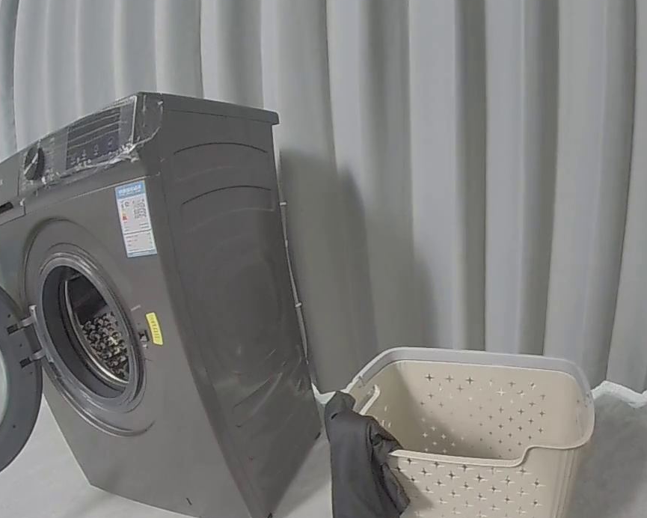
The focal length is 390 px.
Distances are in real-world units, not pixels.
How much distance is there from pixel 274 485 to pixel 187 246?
0.548m

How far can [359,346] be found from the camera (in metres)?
1.246

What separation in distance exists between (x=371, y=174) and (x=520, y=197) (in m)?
0.395

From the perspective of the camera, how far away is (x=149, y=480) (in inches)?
33.57

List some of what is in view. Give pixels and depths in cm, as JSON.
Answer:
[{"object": "black garment", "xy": [363, 471], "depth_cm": 48.3}, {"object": "grey front-loading washing machine", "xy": [164, 300], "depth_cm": 65.9}, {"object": "cream perforated laundry basket", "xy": [487, 466], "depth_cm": 43.2}]

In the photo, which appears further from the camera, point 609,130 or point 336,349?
point 336,349

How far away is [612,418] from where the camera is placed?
32.21 inches

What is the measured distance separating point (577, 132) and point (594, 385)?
2.497 feet

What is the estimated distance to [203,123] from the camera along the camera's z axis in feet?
2.393

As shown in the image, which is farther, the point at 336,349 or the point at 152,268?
the point at 336,349

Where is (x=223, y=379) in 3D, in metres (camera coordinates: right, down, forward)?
(-0.195, 0.214, 0.736)

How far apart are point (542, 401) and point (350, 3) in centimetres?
106.2

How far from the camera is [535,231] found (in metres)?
0.917

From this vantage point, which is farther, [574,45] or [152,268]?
[574,45]

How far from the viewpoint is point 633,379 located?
873 millimetres

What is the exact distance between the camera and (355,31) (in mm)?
972

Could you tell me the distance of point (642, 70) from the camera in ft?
2.440

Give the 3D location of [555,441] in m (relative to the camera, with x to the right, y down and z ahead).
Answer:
(0.419, 0.343, 0.585)
